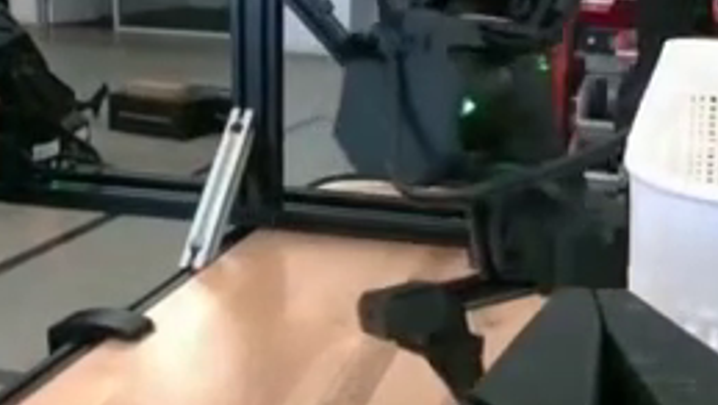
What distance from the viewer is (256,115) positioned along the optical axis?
2.566 feet

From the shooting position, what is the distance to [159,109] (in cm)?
378.2

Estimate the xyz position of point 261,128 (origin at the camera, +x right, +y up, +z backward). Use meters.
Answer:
(-0.079, 0.063, -0.787)

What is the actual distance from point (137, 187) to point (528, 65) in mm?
565

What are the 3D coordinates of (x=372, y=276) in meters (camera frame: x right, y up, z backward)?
(0.013, -0.056, -0.700)

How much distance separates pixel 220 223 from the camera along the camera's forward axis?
2.428 ft

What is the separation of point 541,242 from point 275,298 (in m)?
0.299

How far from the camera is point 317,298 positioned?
0.659 metres

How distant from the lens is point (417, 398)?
52.1 centimetres

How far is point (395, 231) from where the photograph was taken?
0.780 meters

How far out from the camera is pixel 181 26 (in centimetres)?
483.2

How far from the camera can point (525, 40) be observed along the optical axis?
1.298 feet

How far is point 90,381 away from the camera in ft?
1.786

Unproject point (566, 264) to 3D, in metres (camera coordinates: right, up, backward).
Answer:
(0.093, -0.028, -0.393)
